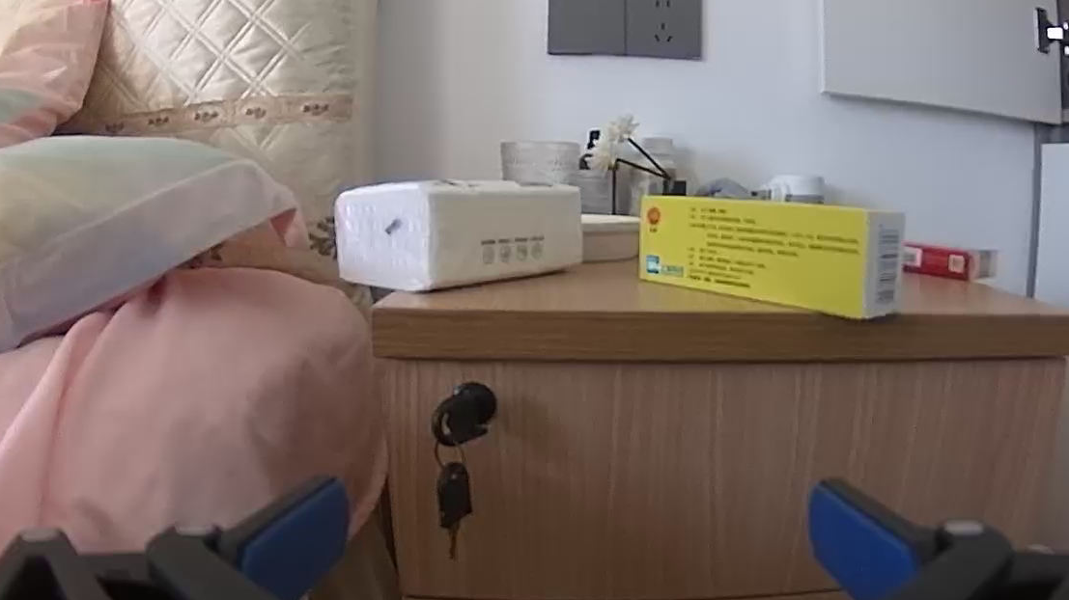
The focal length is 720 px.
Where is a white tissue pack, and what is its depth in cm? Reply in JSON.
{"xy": [401, 235], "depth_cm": 38.7}
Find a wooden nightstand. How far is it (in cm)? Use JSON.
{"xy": [659, 444], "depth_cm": 36.8}
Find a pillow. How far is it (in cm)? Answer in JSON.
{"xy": [10, 244], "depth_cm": 29.3}
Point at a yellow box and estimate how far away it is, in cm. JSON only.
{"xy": [835, 261], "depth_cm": 33.4}
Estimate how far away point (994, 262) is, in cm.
50.7
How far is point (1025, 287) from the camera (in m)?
0.841
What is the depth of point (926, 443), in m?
0.373
